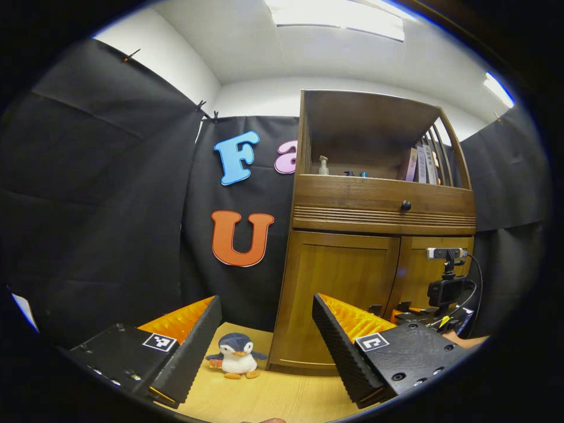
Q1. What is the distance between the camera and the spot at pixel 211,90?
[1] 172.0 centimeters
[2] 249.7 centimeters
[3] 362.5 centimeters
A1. [1] 172.0 centimeters

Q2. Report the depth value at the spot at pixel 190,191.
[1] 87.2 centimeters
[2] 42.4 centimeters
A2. [1] 87.2 centimeters

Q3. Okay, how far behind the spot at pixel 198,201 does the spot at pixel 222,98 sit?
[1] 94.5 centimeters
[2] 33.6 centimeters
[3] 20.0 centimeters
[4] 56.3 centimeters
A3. [1] 94.5 centimeters

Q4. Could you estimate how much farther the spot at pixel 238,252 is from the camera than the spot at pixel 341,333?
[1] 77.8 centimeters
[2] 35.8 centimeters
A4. [1] 77.8 centimeters

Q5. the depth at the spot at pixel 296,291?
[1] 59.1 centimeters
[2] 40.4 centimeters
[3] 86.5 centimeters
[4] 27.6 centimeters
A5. [2] 40.4 centimeters

